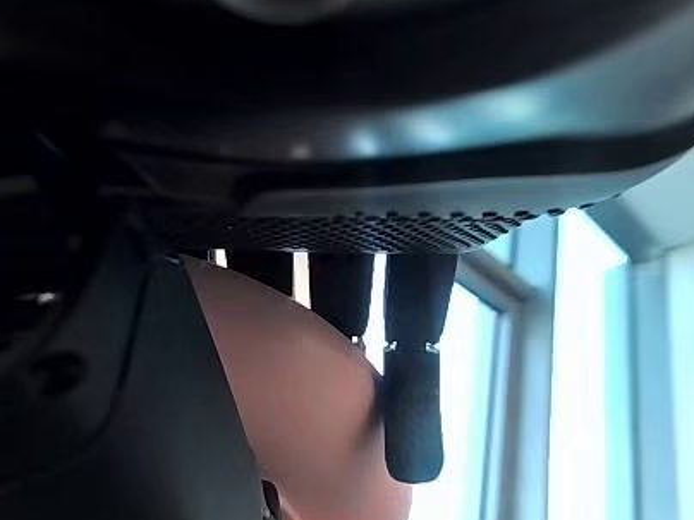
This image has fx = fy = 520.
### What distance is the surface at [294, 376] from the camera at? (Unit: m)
0.097

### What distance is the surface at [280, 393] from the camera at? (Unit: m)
0.095

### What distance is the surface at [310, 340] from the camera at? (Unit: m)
0.102

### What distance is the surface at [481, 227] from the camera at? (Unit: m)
0.081

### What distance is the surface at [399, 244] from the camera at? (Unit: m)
0.094

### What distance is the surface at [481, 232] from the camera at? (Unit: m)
0.086

